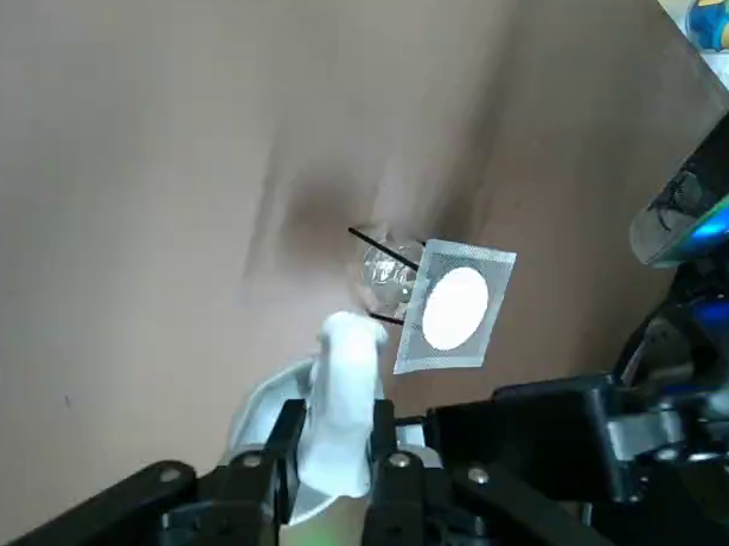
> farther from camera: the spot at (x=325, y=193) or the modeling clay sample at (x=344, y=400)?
The spot at (x=325, y=193)
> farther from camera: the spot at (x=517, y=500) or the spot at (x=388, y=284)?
The spot at (x=388, y=284)
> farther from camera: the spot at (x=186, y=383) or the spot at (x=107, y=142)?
The spot at (x=186, y=383)
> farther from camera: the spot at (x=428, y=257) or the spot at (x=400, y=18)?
The spot at (x=400, y=18)
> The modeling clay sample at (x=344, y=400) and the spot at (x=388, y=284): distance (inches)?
14.1 in
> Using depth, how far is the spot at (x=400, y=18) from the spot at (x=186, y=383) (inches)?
16.4 in
